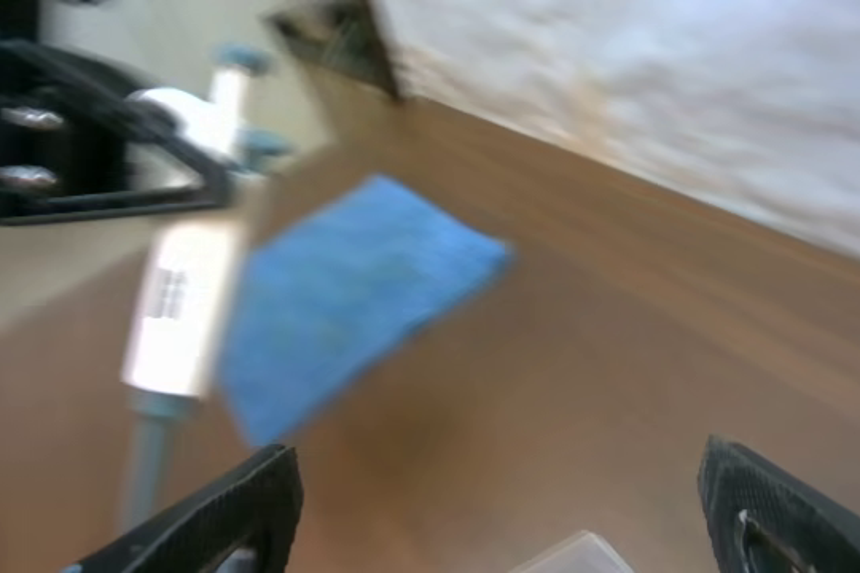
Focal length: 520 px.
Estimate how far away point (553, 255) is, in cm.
55.2
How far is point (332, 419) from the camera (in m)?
0.47
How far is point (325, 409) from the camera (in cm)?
47.4
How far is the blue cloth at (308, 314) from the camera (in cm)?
57.3
